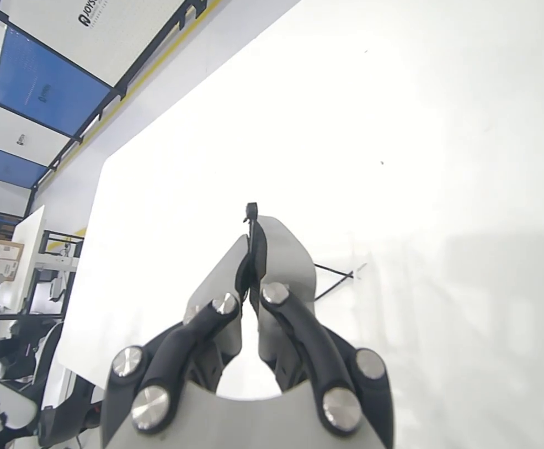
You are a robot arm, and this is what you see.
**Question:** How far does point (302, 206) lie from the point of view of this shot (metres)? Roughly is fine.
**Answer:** Approximately 0.28 m.

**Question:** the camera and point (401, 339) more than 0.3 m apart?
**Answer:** No.

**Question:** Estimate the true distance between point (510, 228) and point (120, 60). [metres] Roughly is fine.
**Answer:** Approximately 3.29 m.

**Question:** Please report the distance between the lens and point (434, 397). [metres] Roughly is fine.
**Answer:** Approximately 0.17 m.

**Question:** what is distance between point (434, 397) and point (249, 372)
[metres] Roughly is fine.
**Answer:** Approximately 0.17 m.

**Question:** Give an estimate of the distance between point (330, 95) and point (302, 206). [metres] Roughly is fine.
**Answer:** Approximately 0.13 m.

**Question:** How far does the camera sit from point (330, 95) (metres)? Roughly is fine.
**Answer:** Approximately 0.30 m.

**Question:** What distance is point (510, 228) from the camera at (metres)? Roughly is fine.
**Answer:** Approximately 0.17 m.

